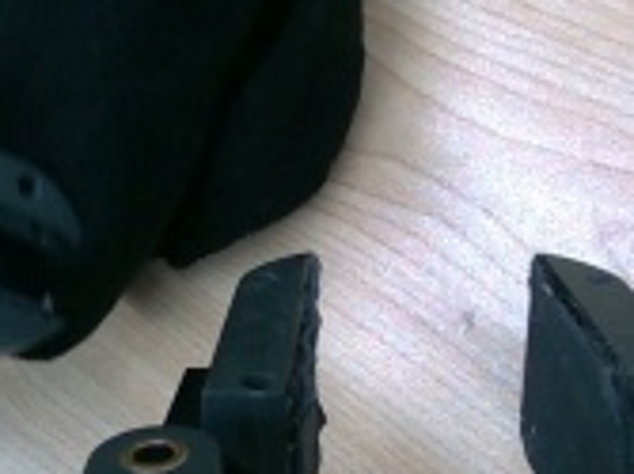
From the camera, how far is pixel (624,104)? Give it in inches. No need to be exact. 5 in.
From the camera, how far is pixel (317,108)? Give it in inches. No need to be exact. 6 in.
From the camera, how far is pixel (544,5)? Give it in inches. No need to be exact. 6 in.
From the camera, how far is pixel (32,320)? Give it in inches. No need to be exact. 5 in.
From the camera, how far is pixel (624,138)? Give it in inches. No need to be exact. 5 in.
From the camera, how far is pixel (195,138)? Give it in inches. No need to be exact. 5 in.
